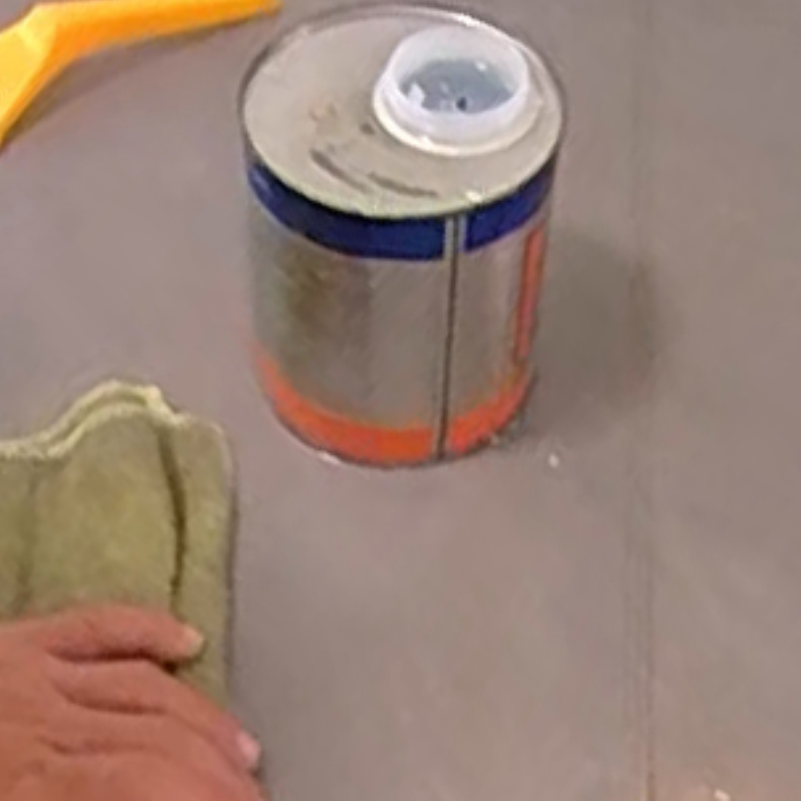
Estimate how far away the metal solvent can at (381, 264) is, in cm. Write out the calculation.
Edges: (402, 2), (402, 468)
Real span ≈ 15.5 cm
Span in the image = 468 − 2 = 466 px
Focal length ≈ 1610 px
Depth = focal length × real span ÷ span in the image = 1610 × 15.5 ÷ 466 = 53.6 cm
